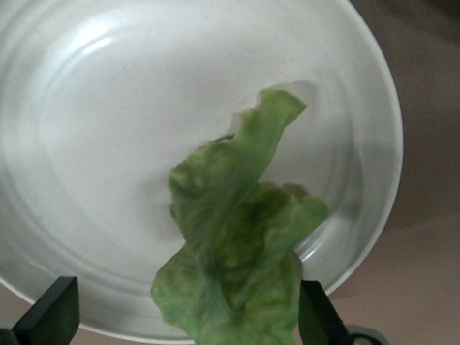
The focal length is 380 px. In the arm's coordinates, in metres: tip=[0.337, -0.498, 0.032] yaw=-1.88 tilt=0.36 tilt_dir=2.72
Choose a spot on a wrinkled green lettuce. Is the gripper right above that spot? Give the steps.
Wrinkled green lettuce: at (228, 288)
Where the gripper would land: (189, 296)
Gap right in the picture: about 0.017 m
Gap up in the picture: about 0.006 m
Picture right, in the arm's axes = (cos(yaw), sin(yaw)) = (cos(-1.88), sin(-1.88)) = (-0.304, -0.953)
Picture up, in the arm's axes = (-sin(yaw), cos(yaw)) = (0.953, -0.304)
Move = gap right * picture right + gap up * picture up = 0.017 * (-0.304, -0.953) + 0.006 * (0.953, -0.304) = (0.001, -0.018) m
Target = tip + move = (0.337, -0.498) + (0.001, -0.018) = (0.338, -0.516) m
Length of the move = sqrt(0.001^2 + (-0.018)^2) = 0.018 m
Lined up (within 0.02 m)? 0.018 < 0.02, so yes
